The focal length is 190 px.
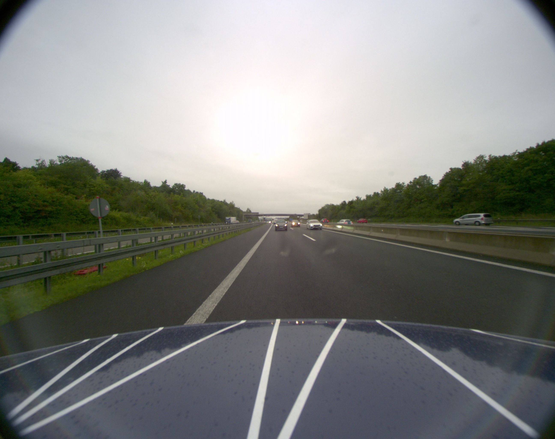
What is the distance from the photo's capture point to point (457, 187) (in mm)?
41174

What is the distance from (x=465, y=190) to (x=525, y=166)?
36.0 ft

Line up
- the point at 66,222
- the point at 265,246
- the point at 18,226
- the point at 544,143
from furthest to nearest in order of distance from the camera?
the point at 544,143 → the point at 66,222 → the point at 18,226 → the point at 265,246

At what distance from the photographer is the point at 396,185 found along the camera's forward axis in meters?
61.8

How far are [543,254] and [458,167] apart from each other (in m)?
55.6

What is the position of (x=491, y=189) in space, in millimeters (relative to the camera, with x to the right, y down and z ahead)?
(36888, -5627, 33840)

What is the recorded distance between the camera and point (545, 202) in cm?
2755

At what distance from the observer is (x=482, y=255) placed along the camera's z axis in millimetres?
7082

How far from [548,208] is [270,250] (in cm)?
4182

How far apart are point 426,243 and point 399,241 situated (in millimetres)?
2083

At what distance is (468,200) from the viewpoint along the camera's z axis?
39.4 metres

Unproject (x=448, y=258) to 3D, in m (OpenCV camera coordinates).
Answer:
(6.51, 1.41, 7.44)

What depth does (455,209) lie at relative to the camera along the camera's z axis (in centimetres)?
3982

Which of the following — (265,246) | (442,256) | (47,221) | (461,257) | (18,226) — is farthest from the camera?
(47,221)

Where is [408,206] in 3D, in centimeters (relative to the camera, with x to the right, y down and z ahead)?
(3572, -422, 5370)

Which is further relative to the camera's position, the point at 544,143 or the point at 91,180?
the point at 91,180

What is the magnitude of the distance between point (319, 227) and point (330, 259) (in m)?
21.1

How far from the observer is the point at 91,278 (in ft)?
21.1

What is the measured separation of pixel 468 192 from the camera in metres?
39.9

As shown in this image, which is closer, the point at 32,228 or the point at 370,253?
the point at 370,253

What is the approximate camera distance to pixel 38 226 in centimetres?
1835

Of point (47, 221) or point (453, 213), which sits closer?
point (47, 221)

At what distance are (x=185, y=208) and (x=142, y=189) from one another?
14007 millimetres
